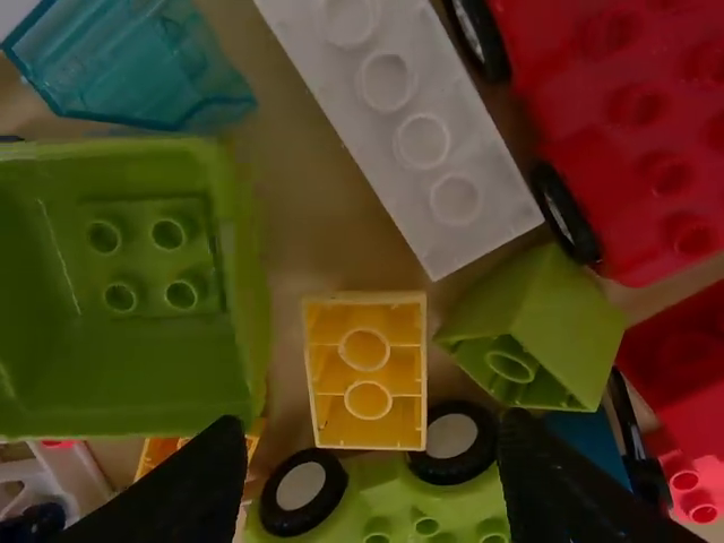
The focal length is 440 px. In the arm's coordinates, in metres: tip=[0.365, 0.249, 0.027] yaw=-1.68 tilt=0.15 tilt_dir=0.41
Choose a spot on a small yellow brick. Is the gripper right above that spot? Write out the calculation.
Small yellow brick: at (367, 375)
Going straight down, the gripper lands at: (380, 371)
Error right in the picture: about -0.004 m
Error up in the picture: about -0.002 m
Picture right, in the arm's axes = (cos(yaw), sin(yaw)) = (cos(-1.68), sin(-1.68)) = (-0.109, -0.994)
Picture up, in the arm's axes = (-sin(yaw), cos(yaw)) = (0.994, -0.109)
Move = error right * picture right + error up * picture up = -0.004 * (-0.109, -0.994) + (-0.002) * (0.994, -0.109) = (-0.002, 0.004) m
Target = tip + move = (0.365, 0.249) + (-0.002, 0.004) = (0.363, 0.253) m
Distance to move = sqrt((-0.002)^2 + 0.004^2) = 0.004 m
Lined up (within 0.02 m)? 0.004 < 0.02, so yes
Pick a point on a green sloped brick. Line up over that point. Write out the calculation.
Green sloped brick: at (532, 327)
Going straight down, the gripper lands at: (380, 371)
Error right in the picture: about 0.037 m
Error up in the picture: about 0.017 m
Picture right, in the arm's axes = (cos(yaw), sin(yaw)) = (cos(-1.68), sin(-1.68)) = (-0.109, -0.994)
Picture up, in the arm's axes = (-sin(yaw), cos(yaw)) = (0.994, -0.109)
Move = error right * picture right + error up * picture up = 0.037 * (-0.109, -0.994) + 0.017 * (0.994, -0.109) = (0.013, -0.039) m
Target = tip + move = (0.365, 0.249) + (0.013, -0.039) = (0.378, 0.210) m
Distance to move = sqrt(0.013^2 + (-0.039)^2) = 0.041 m
Lined up already (within 0.02 m)? 0.041 >= 0.02, so no
